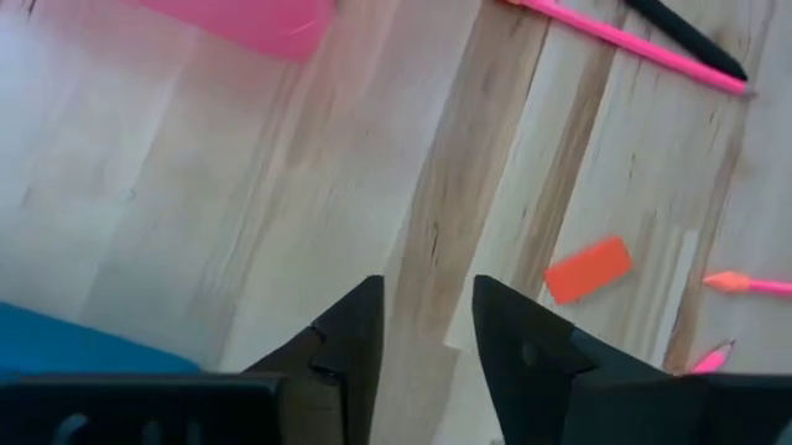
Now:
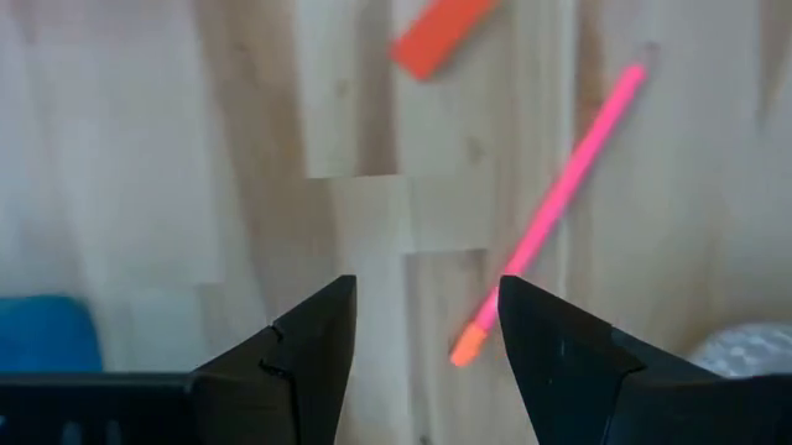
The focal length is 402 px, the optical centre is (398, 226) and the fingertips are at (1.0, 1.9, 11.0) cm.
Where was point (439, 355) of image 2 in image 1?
out of view
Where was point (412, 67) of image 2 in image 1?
[553, 290]
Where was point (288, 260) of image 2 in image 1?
[400, 403]
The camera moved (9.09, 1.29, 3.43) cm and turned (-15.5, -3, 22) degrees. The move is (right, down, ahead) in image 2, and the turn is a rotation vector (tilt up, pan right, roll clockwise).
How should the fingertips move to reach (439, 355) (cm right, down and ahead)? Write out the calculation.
Same point in image 1: out of view, so can't triangulate
Depth by eye ≈ 21.8 cm
Right of the camera = (x - centre x) × depth / focal length = (439 - 398) × 21.8 / 402 = 2.2 cm
Down from the camera = (y - centre y) × depth / focal length = (355 - 226) × 21.8 / 402 = 7.0 cm
From the fingertips = (right, down, depth) - fingertips = (2.2, 7.0, 21.8) - (1.0, 1.9, 11.0) = (1.2, 5.1, 10.8) cm
If I closed now, would that point be between the fingertips? no
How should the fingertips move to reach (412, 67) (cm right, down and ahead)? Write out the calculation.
Same point in image 1: (553, 290)
Lens distortion: small
Without the rotation = (553, 290) rotated by (15.5, 3, -22) degrees = (572, 114)
Disparity in x = 572 - 412 = 160 px
Pixels from centre = 572 - 398 = 174 px
Depth = (focal length × move right - pixels from centre × move ahead) / disparity = (402 × 9.09 - 174 × 3.43) / 160 = (3654.18 - 596.82) / 160 = 3057.36 / 160 = 19.1 cm
Right of the camera = (x - centre x) × depth / focal length = (412 - 398) × 19.1 / 402 = 0.7 cm
Down from the camera = (y - centre y) × depth / focal length = (67 - 226) × 19.1 / 402 = -7.6 cm
From the fingertips = (right, down, depth) - fingertips = (0.7, -7.6, 19.1) - (1.0, 1.9, 11.0) = (-0.3, -9.5, 8.1) cm
If I closed now, would that point be between the fingertips? no
